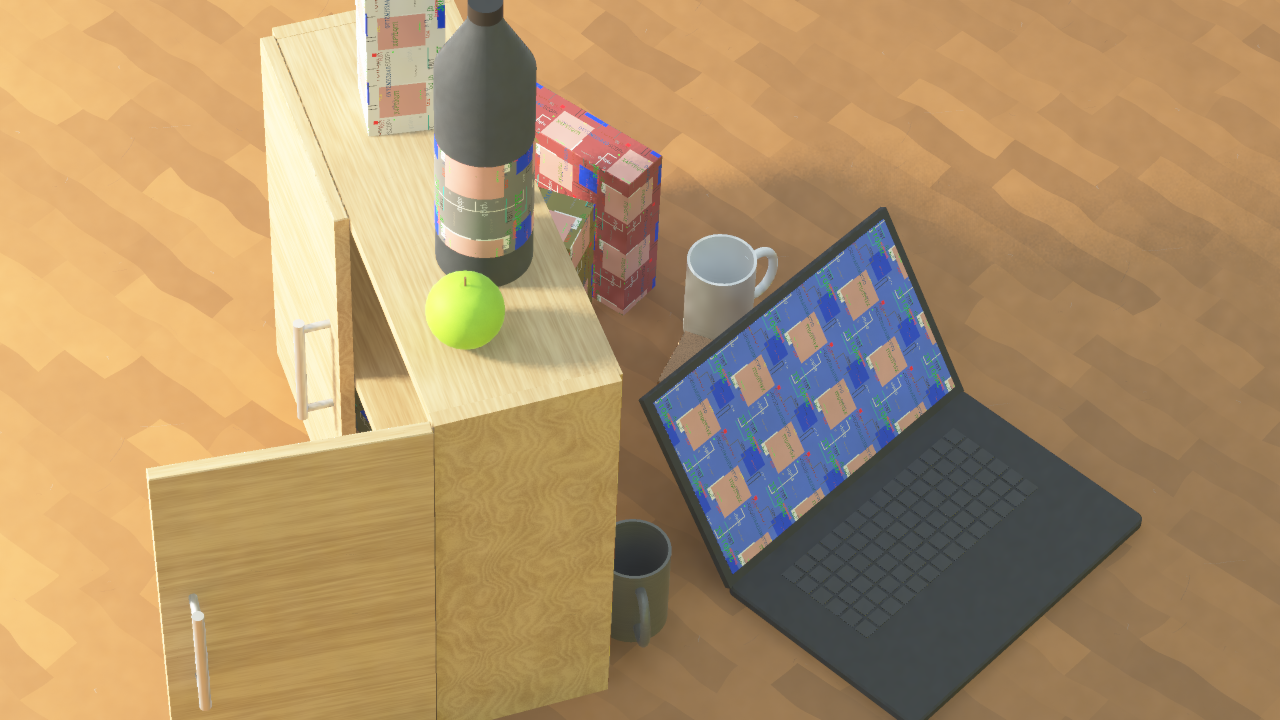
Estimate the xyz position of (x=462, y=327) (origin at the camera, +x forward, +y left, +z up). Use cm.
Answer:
(339.4, 15.4, 2.8)

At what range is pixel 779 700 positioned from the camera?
376.0 cm

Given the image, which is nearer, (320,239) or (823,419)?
(320,239)

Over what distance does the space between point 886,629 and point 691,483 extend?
23.7 centimetres

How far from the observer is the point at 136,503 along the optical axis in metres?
3.89

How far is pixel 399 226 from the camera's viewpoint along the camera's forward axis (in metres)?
3.53

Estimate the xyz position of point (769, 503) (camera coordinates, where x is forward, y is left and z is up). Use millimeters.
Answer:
(3856, -127, -141)

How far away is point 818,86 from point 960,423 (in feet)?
1.66

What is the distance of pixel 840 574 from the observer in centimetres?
384.7

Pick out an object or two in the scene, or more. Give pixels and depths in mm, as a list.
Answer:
- bottle (484,147): 3350 mm
- laptop (873,482): 3926 mm

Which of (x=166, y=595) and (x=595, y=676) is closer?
(x=166, y=595)

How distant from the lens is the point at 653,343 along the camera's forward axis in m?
4.05

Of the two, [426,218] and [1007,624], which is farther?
[1007,624]

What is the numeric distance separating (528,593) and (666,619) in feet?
0.83

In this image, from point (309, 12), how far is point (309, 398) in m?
0.63

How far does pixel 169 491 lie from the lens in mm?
3347

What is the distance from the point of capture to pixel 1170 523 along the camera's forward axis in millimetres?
3919

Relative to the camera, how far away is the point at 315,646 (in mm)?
3561
